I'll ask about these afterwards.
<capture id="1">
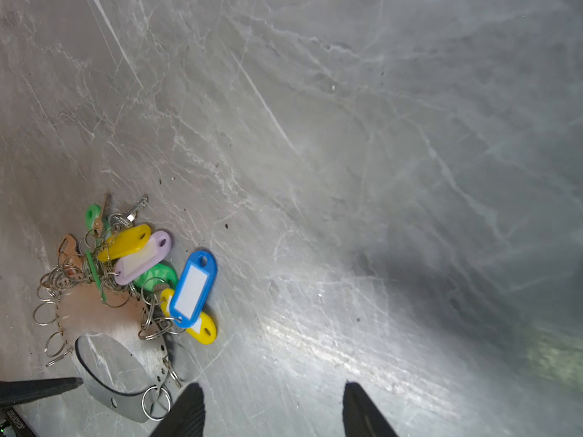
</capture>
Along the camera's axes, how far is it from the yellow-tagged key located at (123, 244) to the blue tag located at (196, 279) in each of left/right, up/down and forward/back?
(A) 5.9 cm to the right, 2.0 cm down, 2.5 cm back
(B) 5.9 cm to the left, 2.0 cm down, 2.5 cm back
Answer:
A
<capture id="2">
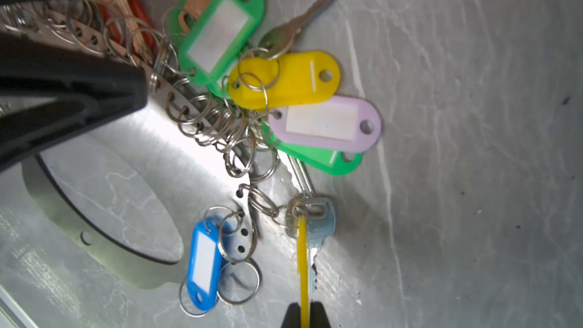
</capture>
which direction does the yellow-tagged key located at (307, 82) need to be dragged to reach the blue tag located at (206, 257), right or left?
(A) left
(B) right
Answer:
A
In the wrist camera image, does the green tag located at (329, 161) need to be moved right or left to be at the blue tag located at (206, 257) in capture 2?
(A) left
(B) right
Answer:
A
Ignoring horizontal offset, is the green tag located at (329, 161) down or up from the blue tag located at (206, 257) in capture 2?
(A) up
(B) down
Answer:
A
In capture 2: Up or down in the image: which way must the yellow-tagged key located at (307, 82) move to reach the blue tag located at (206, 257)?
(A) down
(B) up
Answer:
A
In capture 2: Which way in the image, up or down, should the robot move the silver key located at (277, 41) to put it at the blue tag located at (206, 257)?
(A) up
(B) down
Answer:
B
